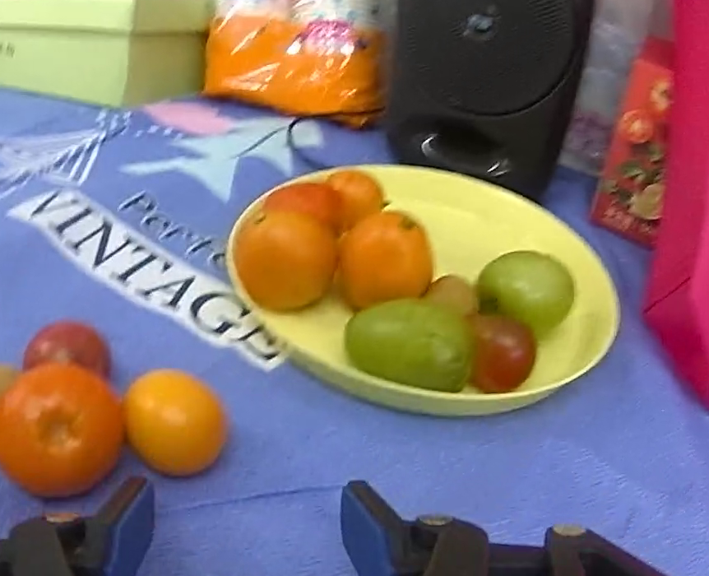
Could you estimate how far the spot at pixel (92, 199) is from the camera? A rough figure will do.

About 34 cm.

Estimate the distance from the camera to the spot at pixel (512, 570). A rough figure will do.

About 9 cm.

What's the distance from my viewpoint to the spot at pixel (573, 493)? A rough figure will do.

About 21 cm.

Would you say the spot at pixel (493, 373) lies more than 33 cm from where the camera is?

No.

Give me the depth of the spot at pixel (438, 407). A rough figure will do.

About 23 cm.

